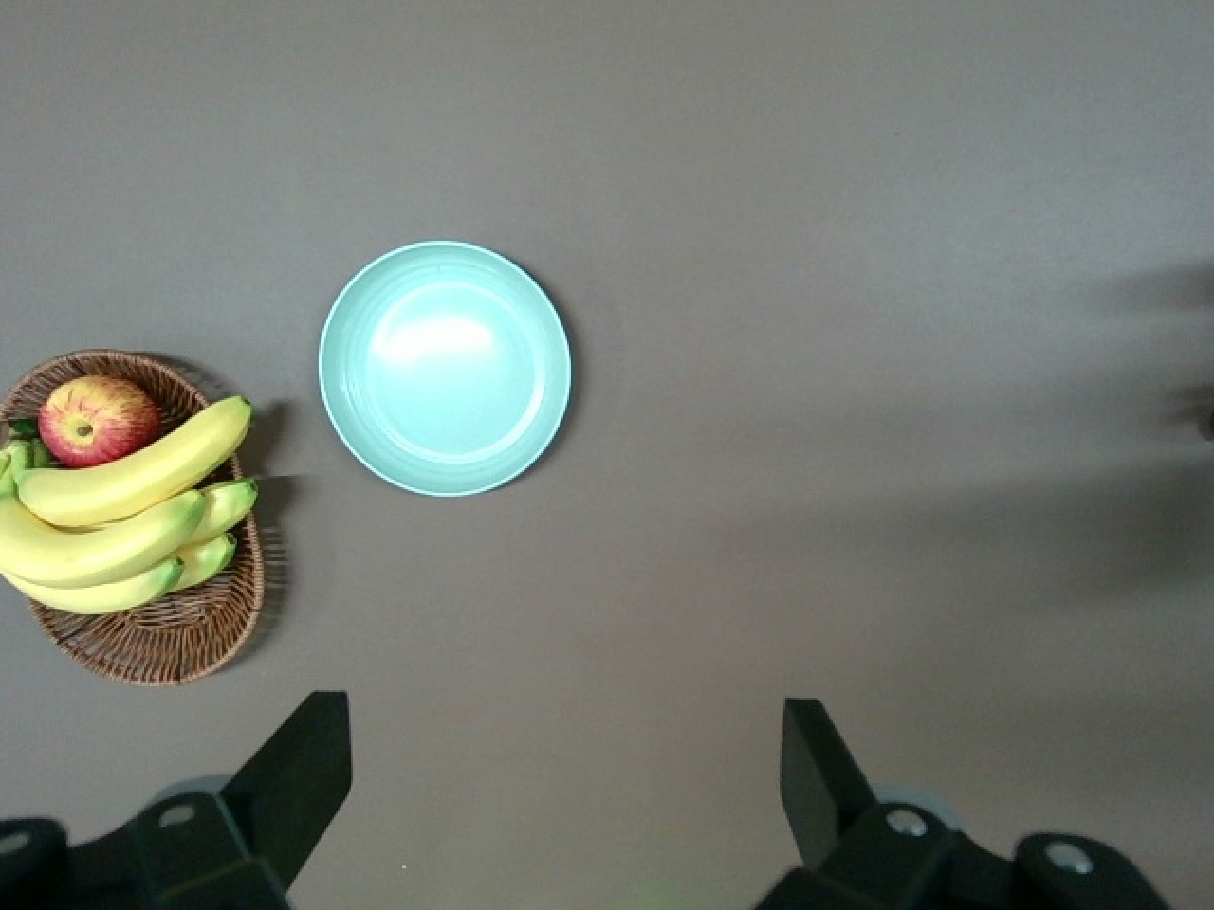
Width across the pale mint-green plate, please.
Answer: 198 millimetres.
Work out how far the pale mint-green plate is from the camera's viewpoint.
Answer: 590 millimetres.
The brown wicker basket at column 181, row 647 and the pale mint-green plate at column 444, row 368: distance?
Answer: 329 millimetres.
